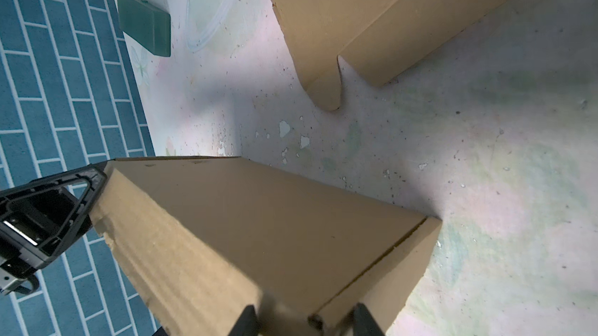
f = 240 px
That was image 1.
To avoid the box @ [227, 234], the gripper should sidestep right.
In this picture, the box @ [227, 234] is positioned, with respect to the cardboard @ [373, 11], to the left.
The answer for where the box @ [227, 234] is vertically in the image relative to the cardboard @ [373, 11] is down.
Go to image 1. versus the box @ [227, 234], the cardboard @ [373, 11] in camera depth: farther
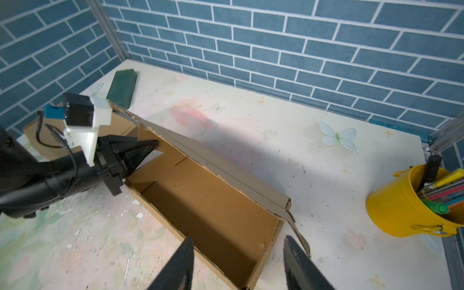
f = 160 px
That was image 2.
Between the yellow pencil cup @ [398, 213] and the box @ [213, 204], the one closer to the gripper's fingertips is the box.
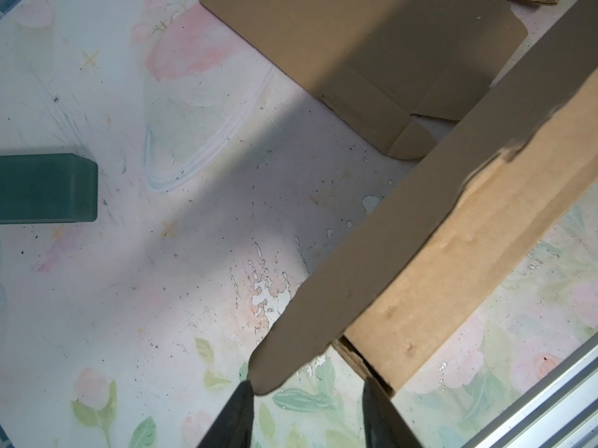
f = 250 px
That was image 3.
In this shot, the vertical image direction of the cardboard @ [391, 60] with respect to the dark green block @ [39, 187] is up.
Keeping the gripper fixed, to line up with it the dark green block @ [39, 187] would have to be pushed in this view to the right.
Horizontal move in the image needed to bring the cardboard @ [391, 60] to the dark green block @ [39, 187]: left.
